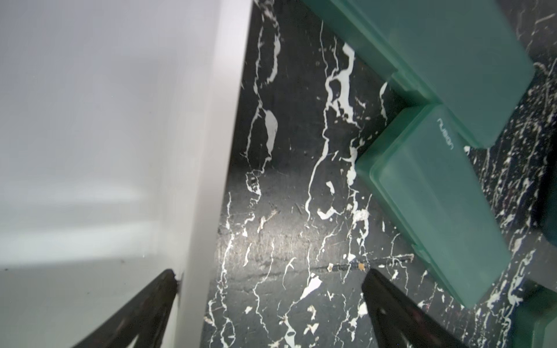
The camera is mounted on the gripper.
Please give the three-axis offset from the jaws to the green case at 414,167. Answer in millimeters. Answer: 99 millimetres right, 29 millimetres up and 58 millimetres forward
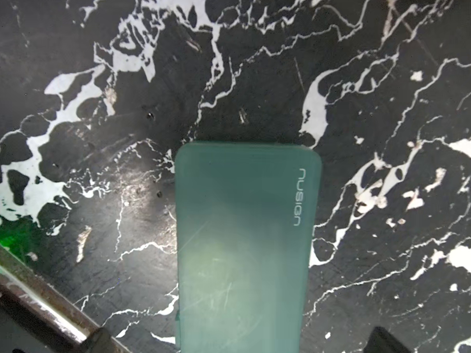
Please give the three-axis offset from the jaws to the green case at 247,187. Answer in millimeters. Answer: 3 millimetres right, 36 millimetres up and 46 millimetres forward
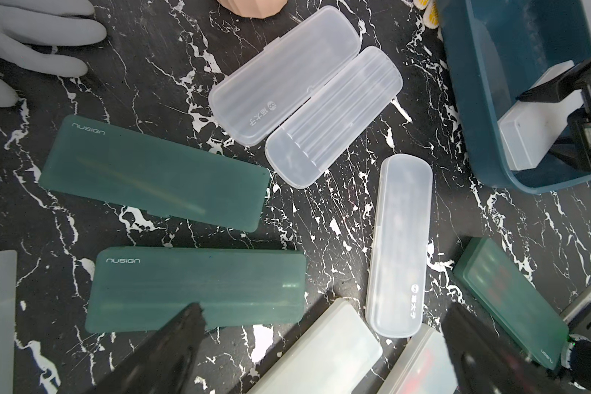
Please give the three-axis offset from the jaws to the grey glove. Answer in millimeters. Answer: 277 millimetres left, 118 millimetres up and 223 millimetres forward
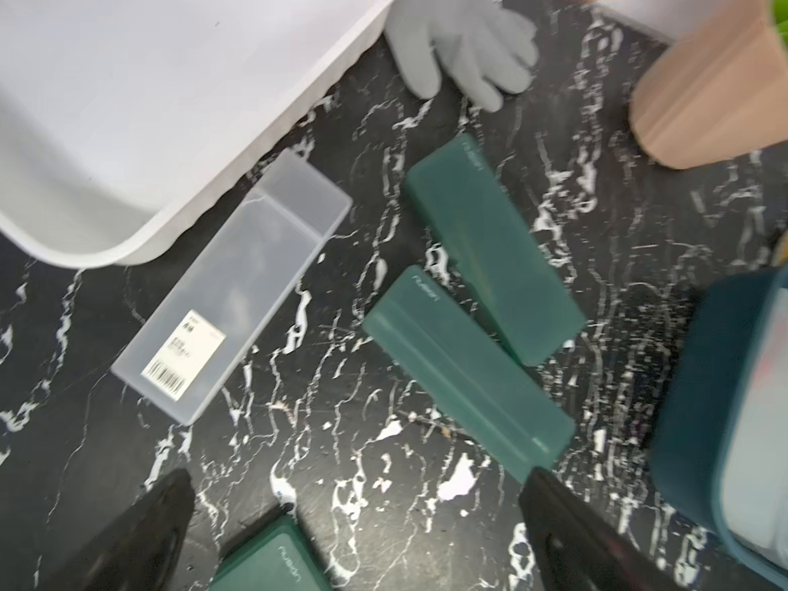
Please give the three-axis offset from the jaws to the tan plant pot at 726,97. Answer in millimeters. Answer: 286 millimetres right, 98 millimetres up and 237 millimetres forward
